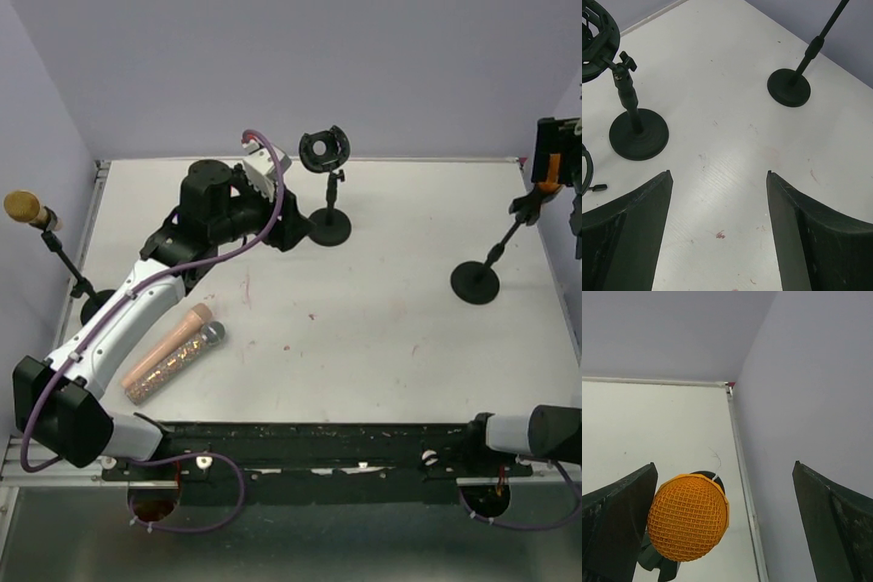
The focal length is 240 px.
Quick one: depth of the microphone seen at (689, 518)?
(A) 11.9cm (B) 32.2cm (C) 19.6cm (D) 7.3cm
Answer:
(A)
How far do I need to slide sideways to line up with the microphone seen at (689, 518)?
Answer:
1.7cm left
